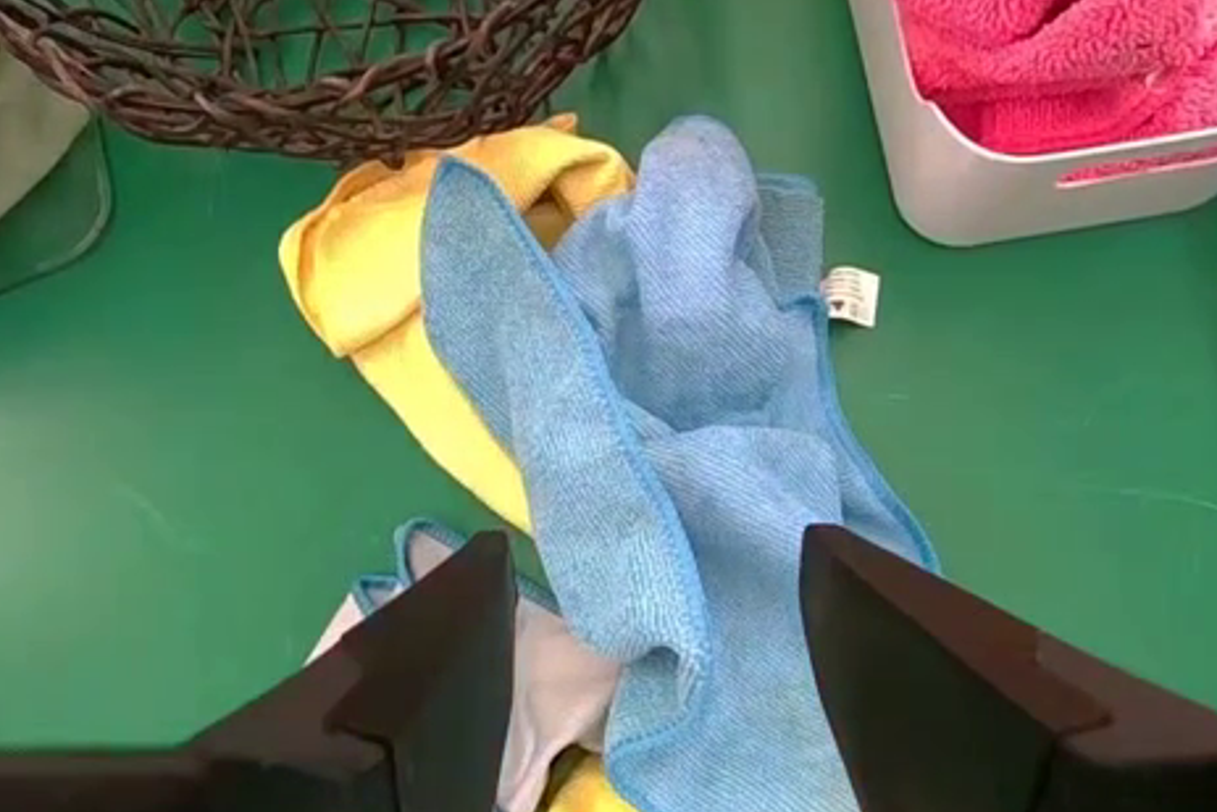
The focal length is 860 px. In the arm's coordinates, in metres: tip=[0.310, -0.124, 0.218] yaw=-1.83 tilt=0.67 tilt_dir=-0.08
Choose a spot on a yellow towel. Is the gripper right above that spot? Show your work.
Yellow towel: pixel (558, 172)
Where the gripper would land: (675, 641)
Error right in the picture ≈ -0.036 m
Error up in the picture ≈ 0.163 m
Picture right, in the arm's axes = (cos(yaw), sin(yaw)) = (cos(-1.83), sin(-1.83)) = (-0.256, -0.967)
Picture up, in the arm's axes = (-sin(yaw), cos(yaw)) = (0.967, -0.256)
Move = error right * picture right + error up * picture up = -0.036 * (-0.256, -0.967) + 0.163 * (0.967, -0.256) = (0.167, -0.007) m
Target = tip + move = (0.310, -0.124) + (0.167, -0.007) = (0.477, -0.131) m
Distance to move = sqrt(0.167^2 + (-0.007)^2) = 0.167 m
Lined up (within 0.02 m)? 0.167 >= 0.02, so no
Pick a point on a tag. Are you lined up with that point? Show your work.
Tag: pixel (850, 287)
Where the gripper would land: (675, 641)
Error right in the picture ≈ 0.071 m
Error up in the picture ≈ 0.136 m
Picture right, in the arm's axes = (cos(yaw), sin(yaw)) = (cos(-1.83), sin(-1.83)) = (-0.256, -0.967)
Picture up, in the arm's axes = (-sin(yaw), cos(yaw)) = (0.967, -0.256)
Move = error right * picture right + error up * picture up = 0.071 * (-0.256, -0.967) + 0.136 * (0.967, -0.256) = (0.113, -0.103) m
Target = tip + move = (0.310, -0.124) + (0.113, -0.103) = (0.423, -0.227) m
Distance to move = sqrt(0.113^2 + (-0.103)^2) = 0.153 m
Lined up (within 0.02 m)? 0.153 >= 0.02, so no
